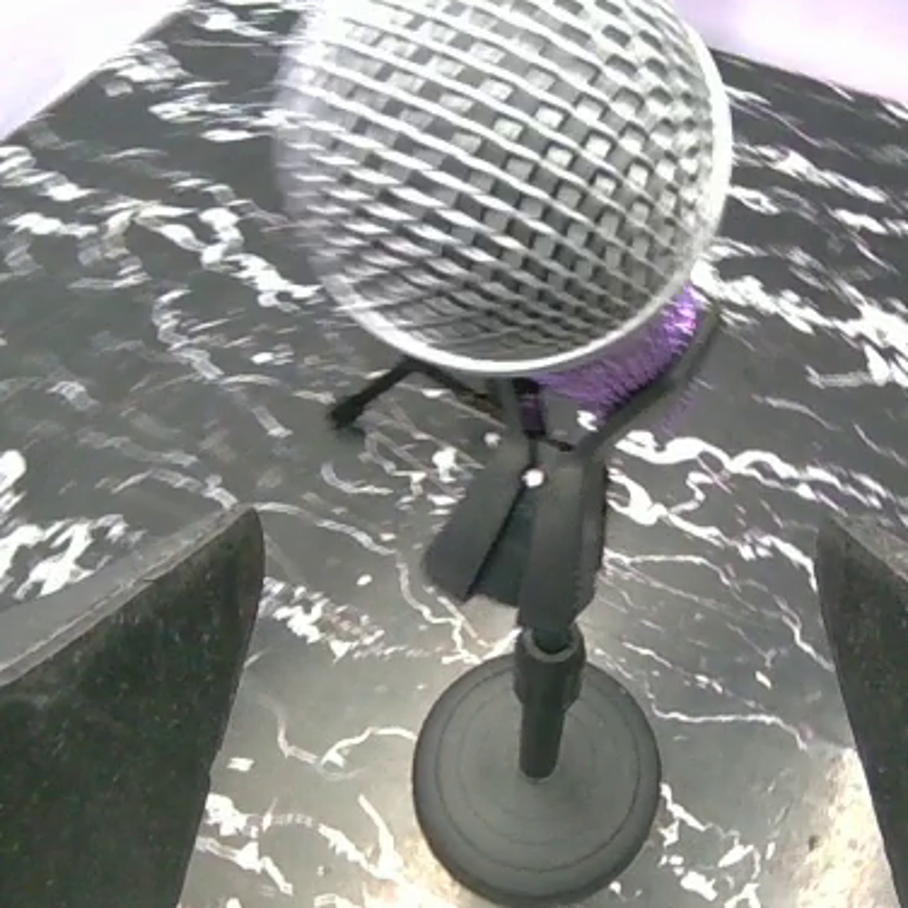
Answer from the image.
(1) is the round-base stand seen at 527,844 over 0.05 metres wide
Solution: yep
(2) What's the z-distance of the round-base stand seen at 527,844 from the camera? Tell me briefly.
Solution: The round-base stand seen at 527,844 sits 0.403 metres from the camera.
